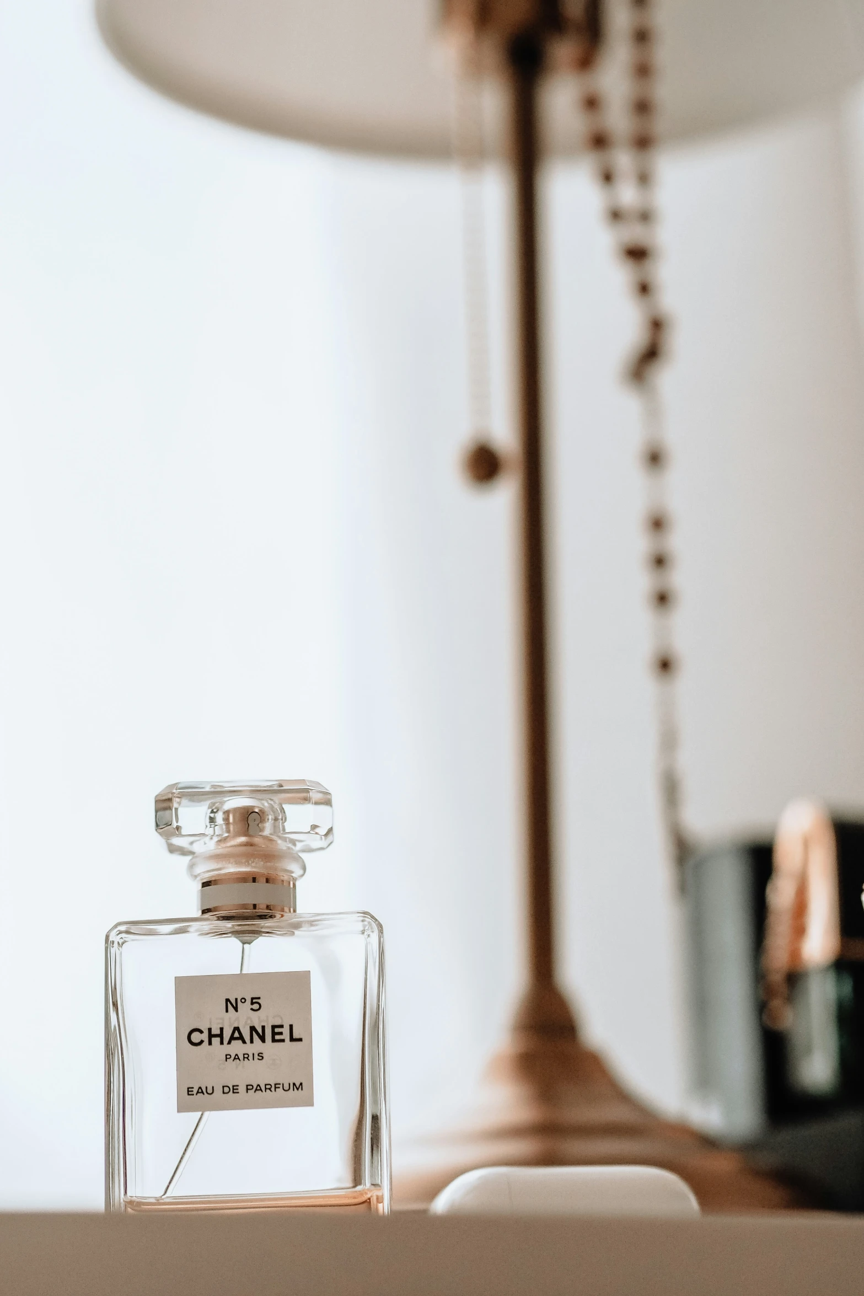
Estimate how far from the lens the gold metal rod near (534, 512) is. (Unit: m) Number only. 0.842
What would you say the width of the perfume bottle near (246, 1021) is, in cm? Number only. 6.4
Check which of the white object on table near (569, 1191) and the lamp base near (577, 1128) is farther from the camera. lamp base
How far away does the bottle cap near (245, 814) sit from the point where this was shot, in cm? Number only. 55.1
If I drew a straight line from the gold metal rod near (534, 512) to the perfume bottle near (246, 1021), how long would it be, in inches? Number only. 13.5
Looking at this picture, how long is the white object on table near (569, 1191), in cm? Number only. 5.4
